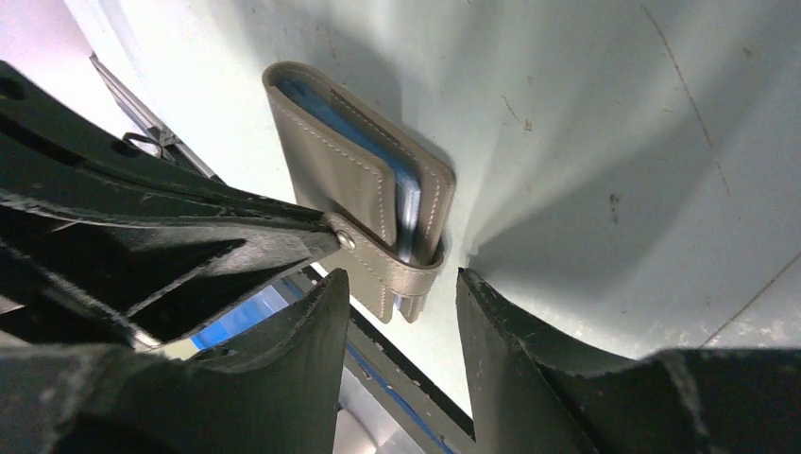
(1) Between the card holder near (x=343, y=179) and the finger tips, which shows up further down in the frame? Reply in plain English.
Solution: In the frame, the finger tips appear further down.
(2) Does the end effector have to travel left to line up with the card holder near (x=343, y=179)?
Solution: yep
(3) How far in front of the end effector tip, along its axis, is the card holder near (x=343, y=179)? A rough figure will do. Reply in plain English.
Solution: Along where the gripper points, the separation between its tips and the card holder near (x=343, y=179) is 2 cm.
